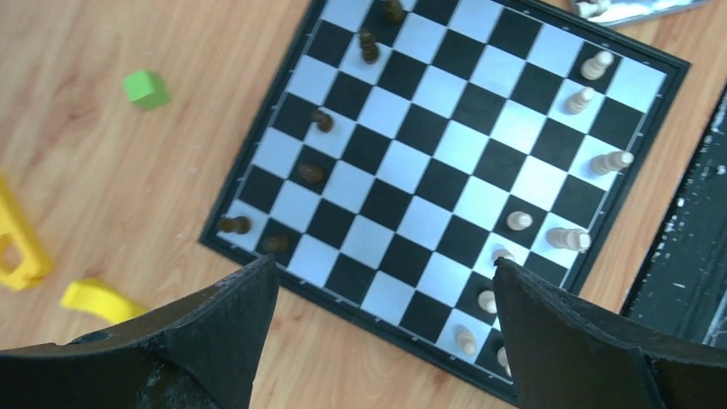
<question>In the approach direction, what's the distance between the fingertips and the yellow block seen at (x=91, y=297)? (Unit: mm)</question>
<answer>Roughly 90 mm ahead of the tips.</answer>
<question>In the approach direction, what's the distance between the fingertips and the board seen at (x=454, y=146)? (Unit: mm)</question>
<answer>Roughly 175 mm ahead of the tips.</answer>
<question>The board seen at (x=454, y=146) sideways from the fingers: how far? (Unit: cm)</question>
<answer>About 5.6 cm right.</answer>
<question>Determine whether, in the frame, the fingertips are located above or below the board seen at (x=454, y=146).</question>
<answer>The fingertips appear below the board seen at (x=454, y=146) in the frame.</answer>
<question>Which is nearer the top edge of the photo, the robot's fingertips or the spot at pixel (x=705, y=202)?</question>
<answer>The spot at pixel (x=705, y=202) is closer to the top edge than the robot's fingertips.</answer>
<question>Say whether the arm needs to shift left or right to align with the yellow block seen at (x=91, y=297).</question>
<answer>My answer: left.</answer>
